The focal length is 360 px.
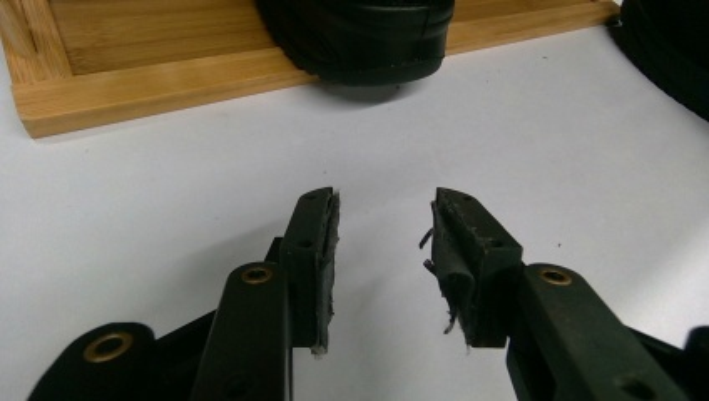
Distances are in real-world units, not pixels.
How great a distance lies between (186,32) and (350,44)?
0.09 m

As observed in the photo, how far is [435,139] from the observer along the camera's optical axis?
0.633 ft

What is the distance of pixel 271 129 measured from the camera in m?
0.17

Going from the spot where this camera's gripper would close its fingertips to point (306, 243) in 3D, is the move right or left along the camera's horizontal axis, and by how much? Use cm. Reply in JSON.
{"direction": "left", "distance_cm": 2.0}

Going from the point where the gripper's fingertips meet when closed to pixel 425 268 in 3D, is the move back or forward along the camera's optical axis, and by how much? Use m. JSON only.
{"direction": "forward", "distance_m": 0.035}

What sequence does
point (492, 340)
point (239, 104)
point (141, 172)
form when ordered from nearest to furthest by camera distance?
point (492, 340) → point (141, 172) → point (239, 104)

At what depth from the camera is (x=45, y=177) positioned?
130 millimetres

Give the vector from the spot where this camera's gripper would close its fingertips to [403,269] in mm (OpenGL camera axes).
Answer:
(10, -22, -33)

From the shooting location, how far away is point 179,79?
0.16 meters

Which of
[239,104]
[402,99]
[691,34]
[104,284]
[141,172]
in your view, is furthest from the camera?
[691,34]

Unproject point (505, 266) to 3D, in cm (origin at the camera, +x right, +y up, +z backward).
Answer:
(3.1, -1.4, -7.3)

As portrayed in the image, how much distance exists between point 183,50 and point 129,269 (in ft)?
0.37

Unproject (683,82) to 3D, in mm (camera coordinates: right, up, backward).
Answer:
(259, 92, -282)

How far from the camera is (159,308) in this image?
11.7 cm

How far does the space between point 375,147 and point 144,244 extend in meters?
0.11

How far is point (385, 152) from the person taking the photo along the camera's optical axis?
17.8 cm

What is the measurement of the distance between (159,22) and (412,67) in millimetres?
130

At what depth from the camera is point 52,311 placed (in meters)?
0.11

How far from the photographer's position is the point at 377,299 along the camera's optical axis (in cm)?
13.6

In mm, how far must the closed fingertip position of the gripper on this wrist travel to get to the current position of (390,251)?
39

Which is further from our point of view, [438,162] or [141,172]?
[438,162]

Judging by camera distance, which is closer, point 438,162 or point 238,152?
point 238,152

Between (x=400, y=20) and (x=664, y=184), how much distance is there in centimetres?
20.1

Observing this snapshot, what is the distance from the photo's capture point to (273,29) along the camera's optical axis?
0.19m

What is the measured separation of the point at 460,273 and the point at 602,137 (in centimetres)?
21.7

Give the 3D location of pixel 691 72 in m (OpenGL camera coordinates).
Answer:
(0.259, 0.097, -0.275)

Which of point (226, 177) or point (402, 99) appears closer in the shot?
point (226, 177)
